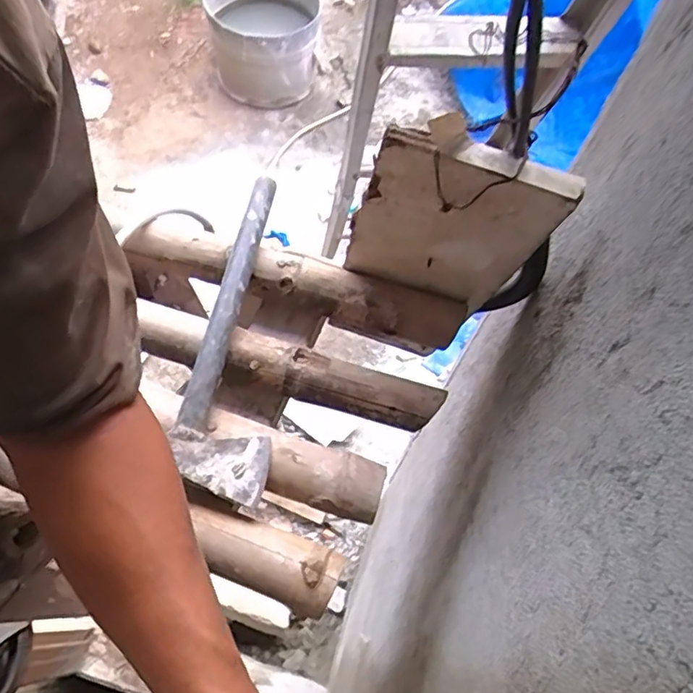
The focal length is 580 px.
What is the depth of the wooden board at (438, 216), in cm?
43.5
